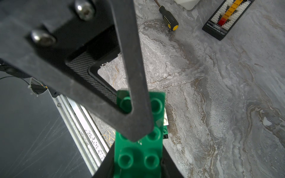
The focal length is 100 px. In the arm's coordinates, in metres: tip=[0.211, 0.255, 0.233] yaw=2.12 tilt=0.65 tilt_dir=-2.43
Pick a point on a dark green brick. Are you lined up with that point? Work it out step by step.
Dark green brick: at (139, 160)
Going straight down, the gripper lands at: (138, 143)
Offset right in the image ≈ 0.004 m
Offset up in the image ≈ 0.001 m
Image right, in the arm's axes = (cos(yaw), sin(yaw)) = (cos(2.12), sin(2.12)) = (-0.522, 0.853)
Image up, in the arm's axes = (-sin(yaw), cos(yaw)) = (-0.853, -0.522)
Move = offset right × image right + offset up × image up = 0.004 × (-0.522, 0.853) + 0.001 × (-0.853, -0.522) = (-0.003, 0.003) m
Target = tip + move = (0.211, 0.255) + (-0.003, 0.003) = (0.208, 0.258) m
Length of the move = √((-0.003)² + 0.003²) = 0.004 m
Lined up (within 0.02 m)? 0.004 < 0.02, so yes
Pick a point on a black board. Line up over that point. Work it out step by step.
Black board: at (216, 29)
Going straight down, the gripper lands at: (138, 143)
Offset right in the image ≈ 0.211 m
Offset up in the image ≈ 0.246 m
Image right, in the arm's axes = (cos(yaw), sin(yaw)) = (cos(2.12), sin(2.12)) = (-0.522, 0.853)
Image up, in the arm's axes = (-sin(yaw), cos(yaw)) = (-0.853, -0.522)
Move = offset right × image right + offset up × image up = 0.211 × (-0.522, 0.853) + 0.246 × (-0.853, -0.522) = (-0.320, 0.052) m
Target = tip + move = (0.211, 0.255) + (-0.320, 0.052) = (-0.109, 0.307) m
Length of the move = √((-0.320)² + 0.052²) = 0.324 m
Lined up already (within 0.02 m)? 0.324 ≥ 0.02, so no
